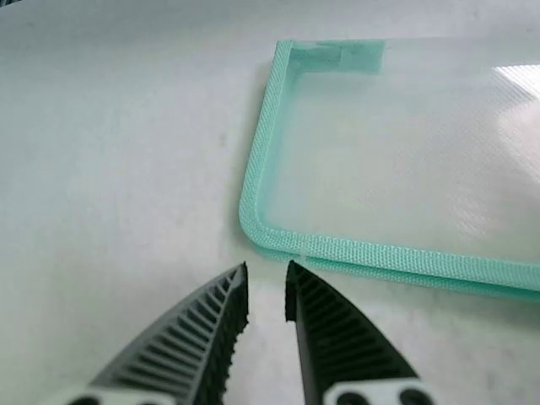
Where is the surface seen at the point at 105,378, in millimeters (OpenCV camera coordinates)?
(-35, 37, 81)

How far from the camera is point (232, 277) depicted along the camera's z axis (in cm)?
12.9

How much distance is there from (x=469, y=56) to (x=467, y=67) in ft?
0.035

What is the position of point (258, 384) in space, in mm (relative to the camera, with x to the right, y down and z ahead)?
(-6, 92, 195)

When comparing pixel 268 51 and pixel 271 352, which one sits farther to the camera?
pixel 268 51

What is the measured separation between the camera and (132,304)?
0.230 metres

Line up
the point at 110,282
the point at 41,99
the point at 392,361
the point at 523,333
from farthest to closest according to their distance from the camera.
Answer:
the point at 41,99
the point at 110,282
the point at 523,333
the point at 392,361

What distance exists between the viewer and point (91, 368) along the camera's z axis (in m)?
0.218

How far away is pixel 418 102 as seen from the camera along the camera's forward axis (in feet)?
0.823

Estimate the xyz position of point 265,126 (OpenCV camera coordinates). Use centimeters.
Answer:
(-0.3, -5.2, 25.9)

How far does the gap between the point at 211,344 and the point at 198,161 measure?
18.7 cm

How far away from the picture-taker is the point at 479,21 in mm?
269

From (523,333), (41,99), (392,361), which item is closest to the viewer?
(392,361)

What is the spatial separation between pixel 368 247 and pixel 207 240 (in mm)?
97

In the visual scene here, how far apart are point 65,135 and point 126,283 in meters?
0.140

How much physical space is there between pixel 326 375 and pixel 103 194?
229 mm

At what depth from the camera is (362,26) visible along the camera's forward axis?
11.20 inches

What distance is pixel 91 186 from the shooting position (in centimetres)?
27.4

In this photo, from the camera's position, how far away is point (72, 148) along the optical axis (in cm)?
29.2

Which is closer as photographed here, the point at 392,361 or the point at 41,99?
the point at 392,361

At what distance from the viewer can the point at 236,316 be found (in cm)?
11.7

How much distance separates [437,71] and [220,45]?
0.165 meters

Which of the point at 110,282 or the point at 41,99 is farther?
the point at 41,99
